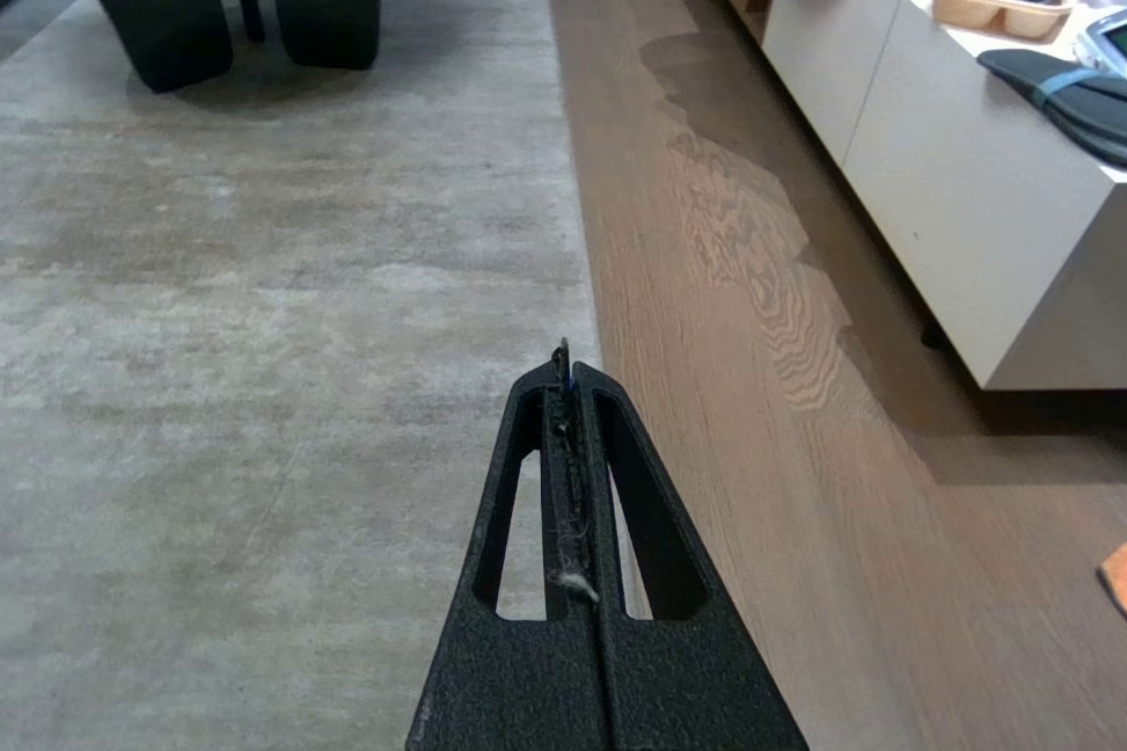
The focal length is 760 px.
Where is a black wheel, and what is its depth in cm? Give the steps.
Pixel: (317, 42)
Opposite edges: (283, 34), (378, 34)
Apparent size = 378 - 283 = 95 px
Actual size ≈ 23.7 cm
Distance from the camera = focal length · actual size / apparent size = 760 · 23.7 / 95 = 189.6 cm
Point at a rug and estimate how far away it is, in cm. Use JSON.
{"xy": [153, 334], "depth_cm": 118.4}
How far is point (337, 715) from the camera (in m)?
0.783
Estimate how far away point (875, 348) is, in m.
1.179
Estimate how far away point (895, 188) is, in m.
1.164
